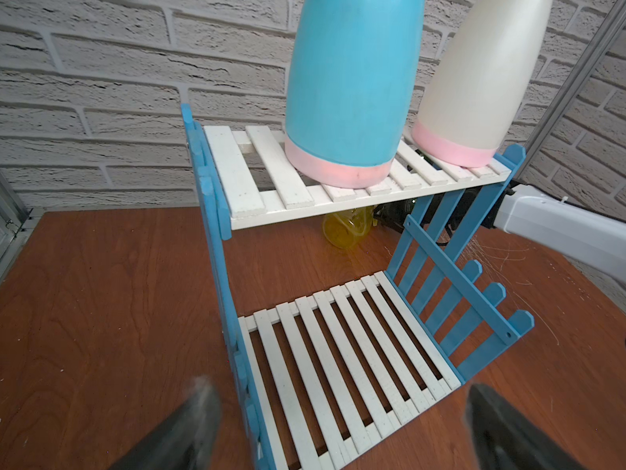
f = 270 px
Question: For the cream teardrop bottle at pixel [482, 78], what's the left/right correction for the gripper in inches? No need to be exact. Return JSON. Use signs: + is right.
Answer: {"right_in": 4}

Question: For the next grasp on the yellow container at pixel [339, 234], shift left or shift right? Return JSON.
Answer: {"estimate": "left"}

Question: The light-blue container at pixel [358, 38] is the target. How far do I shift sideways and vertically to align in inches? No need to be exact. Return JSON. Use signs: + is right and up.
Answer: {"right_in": 0, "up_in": 4}

